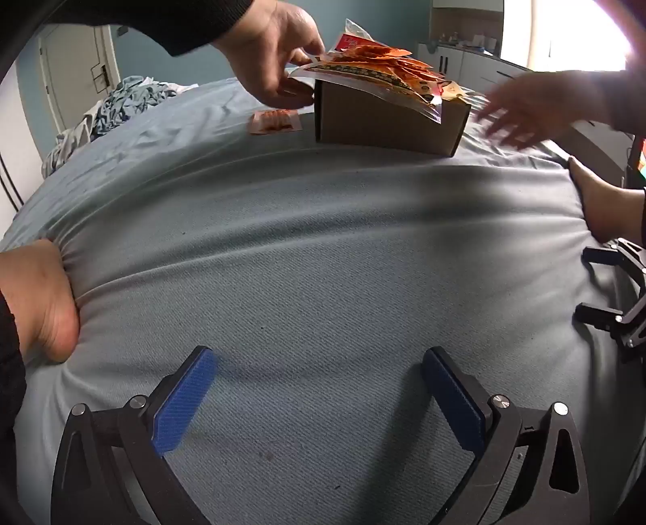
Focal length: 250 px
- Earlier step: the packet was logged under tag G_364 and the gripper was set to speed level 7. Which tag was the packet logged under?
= G_364
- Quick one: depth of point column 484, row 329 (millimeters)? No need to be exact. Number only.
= 110
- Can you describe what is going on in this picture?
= A person's hands and bare feet are around a bed with a plain sheet, where colourful packets sit on a box and black gripper jaws reach in from the bottom and right edges.
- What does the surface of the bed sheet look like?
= Plain, with wrinkles and folds
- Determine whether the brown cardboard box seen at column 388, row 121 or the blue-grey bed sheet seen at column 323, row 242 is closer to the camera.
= blue-grey bed sheet
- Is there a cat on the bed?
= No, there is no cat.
